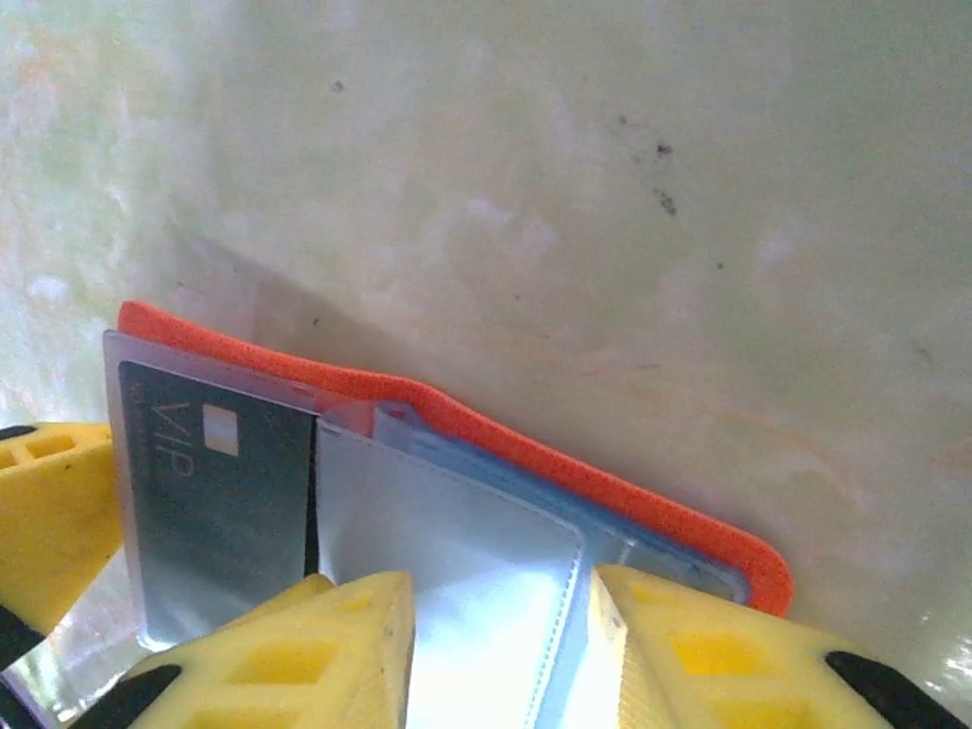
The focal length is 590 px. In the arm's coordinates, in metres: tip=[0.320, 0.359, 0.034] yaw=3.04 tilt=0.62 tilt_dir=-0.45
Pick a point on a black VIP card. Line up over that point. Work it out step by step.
Black VIP card: pixel (220, 459)
Going straight down, the gripper lands at: (532, 568)
Error right in the image ~ -0.068 m
Error up in the image ~ 0.010 m
Image right, in the arm's axes = (cos(yaw), sin(yaw)) = (cos(3.04), sin(3.04)) = (-0.995, 0.101)
Image up, in the arm's axes = (-sin(yaw), cos(yaw)) = (-0.101, -0.995)
Move = error right * image right + error up * image up = -0.068 * (-0.995, 0.101) + 0.010 * (-0.101, -0.995) = (0.067, -0.017) m
New position = tip + move = (0.320, 0.359) + (0.067, -0.017) = (0.387, 0.342) m
Length of the move = sqrt(0.067**2 + (-0.017)**2) = 0.069 m
Lined up already (within 0.02 m)? 0.069 >= 0.02, so no
